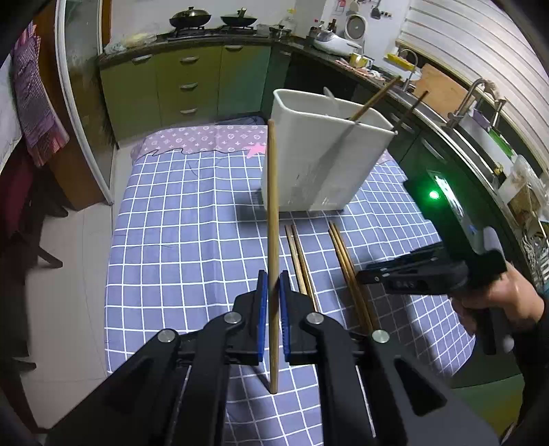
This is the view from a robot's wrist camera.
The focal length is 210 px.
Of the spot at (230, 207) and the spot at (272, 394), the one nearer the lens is the spot at (272, 394).
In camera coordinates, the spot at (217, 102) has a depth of 147.4 cm.
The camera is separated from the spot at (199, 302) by 21.6 cm.
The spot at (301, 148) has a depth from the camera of 20.8 cm.
